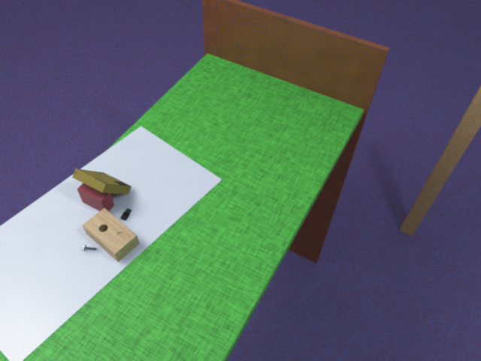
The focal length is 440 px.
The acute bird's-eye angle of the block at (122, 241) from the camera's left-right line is 40 deg.
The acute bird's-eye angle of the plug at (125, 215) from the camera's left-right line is 70 deg.
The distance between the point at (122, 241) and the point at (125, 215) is 0.09 m.
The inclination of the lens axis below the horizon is 51 deg.
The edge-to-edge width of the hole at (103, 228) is 0.02 m.
